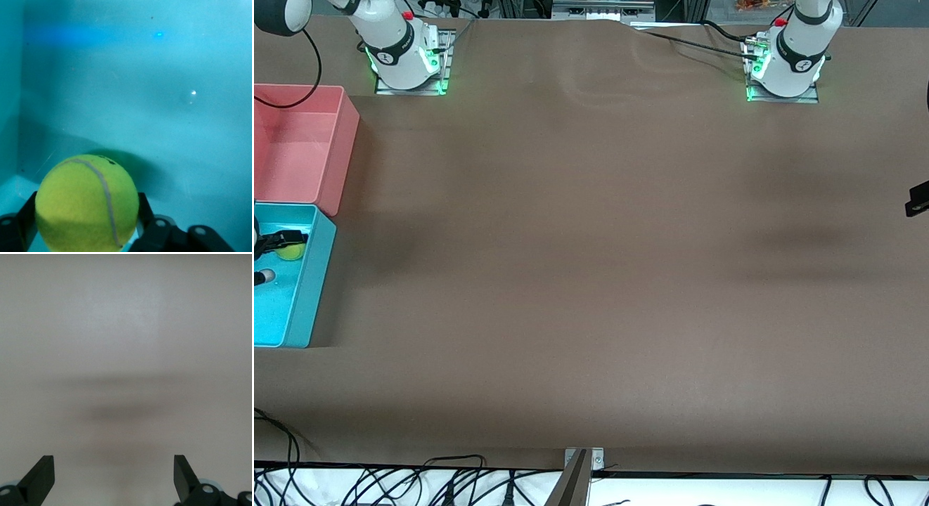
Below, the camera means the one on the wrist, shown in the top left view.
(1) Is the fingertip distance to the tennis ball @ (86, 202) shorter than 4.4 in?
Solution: Yes
